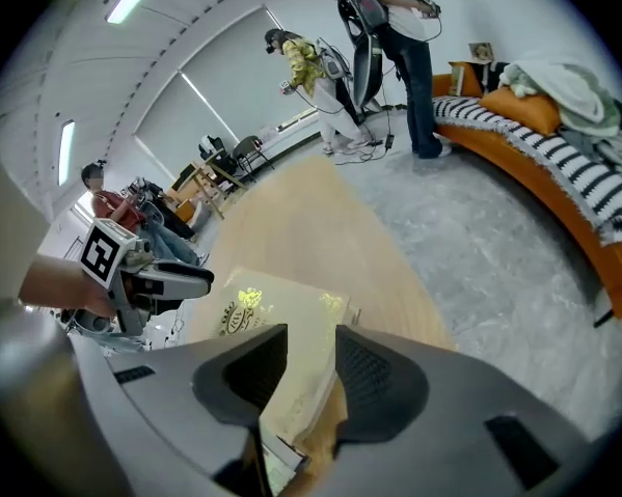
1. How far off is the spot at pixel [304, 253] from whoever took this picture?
0.277 meters
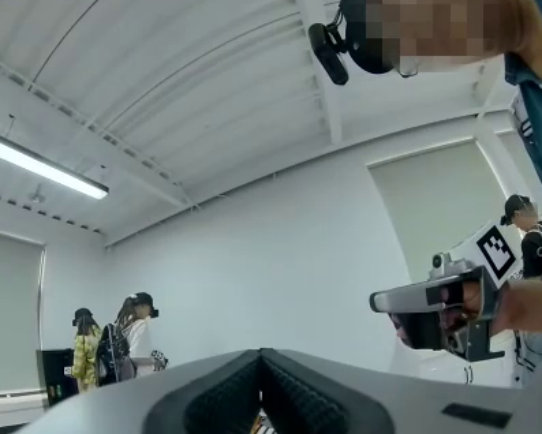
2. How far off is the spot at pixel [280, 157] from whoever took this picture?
2.123 meters
